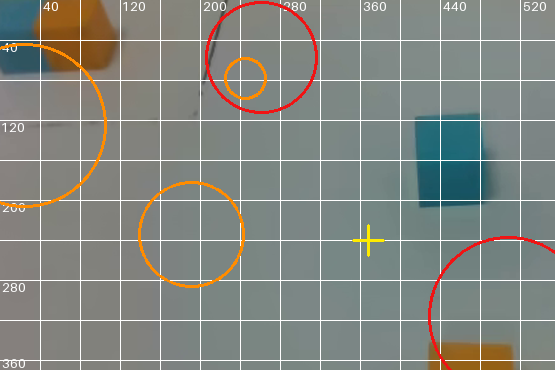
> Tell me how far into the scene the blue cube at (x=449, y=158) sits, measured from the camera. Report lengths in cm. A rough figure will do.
44
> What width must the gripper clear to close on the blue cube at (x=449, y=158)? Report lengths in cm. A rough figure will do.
4
